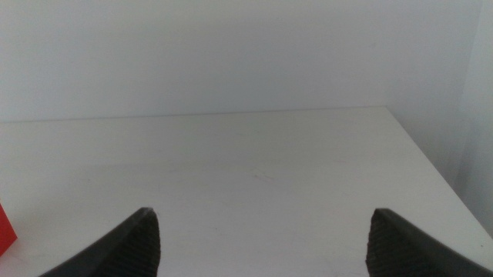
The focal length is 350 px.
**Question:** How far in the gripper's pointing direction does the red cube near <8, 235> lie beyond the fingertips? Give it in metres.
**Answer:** Approximately 0.203 metres.

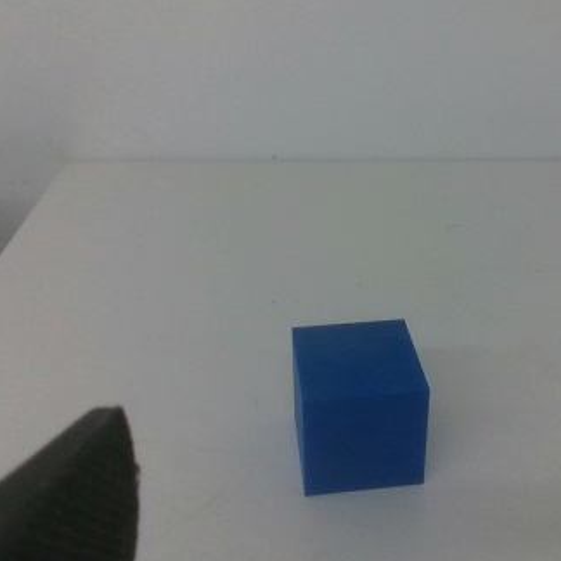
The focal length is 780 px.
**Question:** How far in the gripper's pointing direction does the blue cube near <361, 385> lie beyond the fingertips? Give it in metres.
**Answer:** Approximately 0.172 metres.

